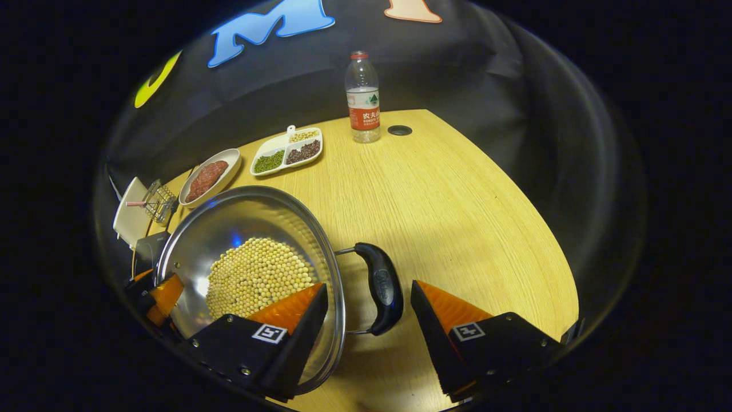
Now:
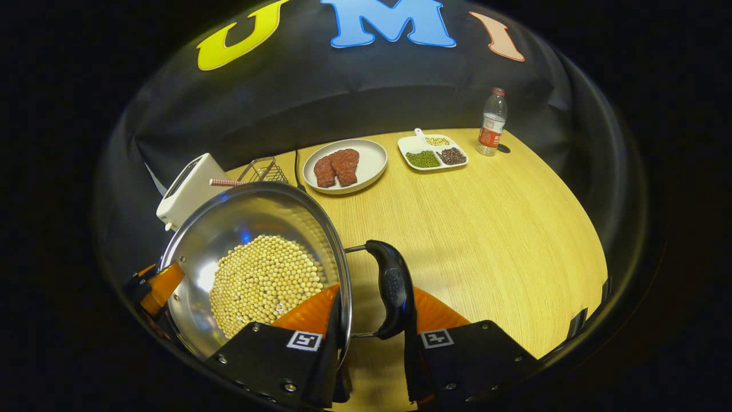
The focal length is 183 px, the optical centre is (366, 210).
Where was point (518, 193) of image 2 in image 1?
[387, 191]
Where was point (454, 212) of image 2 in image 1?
hidden
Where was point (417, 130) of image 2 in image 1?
[290, 128]
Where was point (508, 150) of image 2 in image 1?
[408, 131]
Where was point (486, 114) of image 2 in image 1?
[347, 89]
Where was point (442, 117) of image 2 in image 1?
[324, 106]
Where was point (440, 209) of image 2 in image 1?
hidden
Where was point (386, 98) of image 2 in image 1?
[255, 101]
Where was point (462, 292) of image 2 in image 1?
hidden
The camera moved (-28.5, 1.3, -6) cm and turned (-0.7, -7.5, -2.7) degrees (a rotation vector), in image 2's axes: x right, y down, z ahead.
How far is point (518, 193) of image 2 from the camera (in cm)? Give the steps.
Match in image 1: (387, 191)
Lens distortion: too large to triangulate
Estimated depth ≈ 31.2 cm
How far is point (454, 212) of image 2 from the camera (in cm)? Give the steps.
Match in image 1: hidden, so can't triangulate
Estimated depth ≈ 31.6 cm
